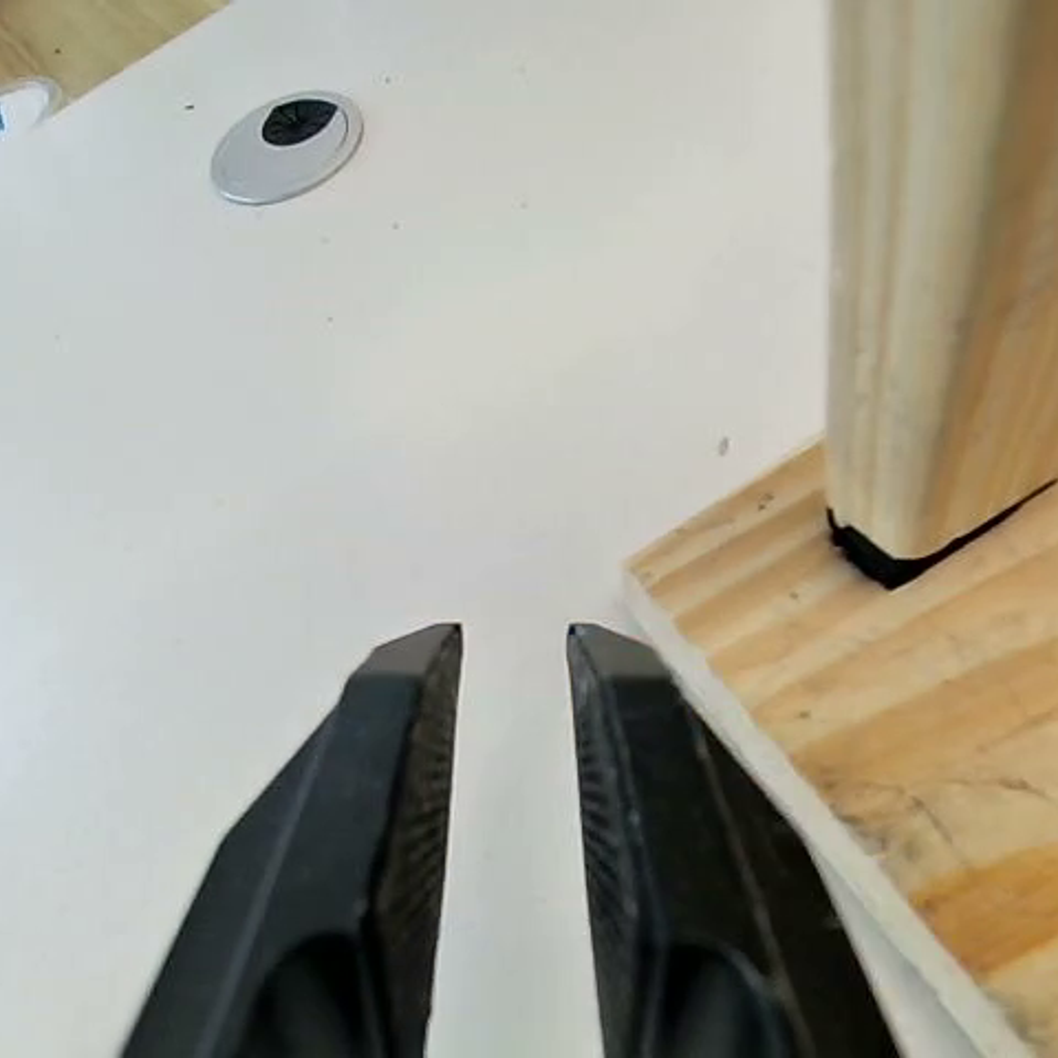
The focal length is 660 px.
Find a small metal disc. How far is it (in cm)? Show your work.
Position in the image: (292, 142)
Endpoints: (214, 183), (358, 111)
Span in pixels = sqrt((358 - 214)^2 + (183 - 111)^2) = 161 px
Physical span ≈ 6.0 cm
Distance from the camera = focal length * physical span / span in pixels = 660 * 6.0 / 161 = 24.6 cm
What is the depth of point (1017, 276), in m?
0.061
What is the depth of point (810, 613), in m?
0.106
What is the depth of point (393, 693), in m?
0.073
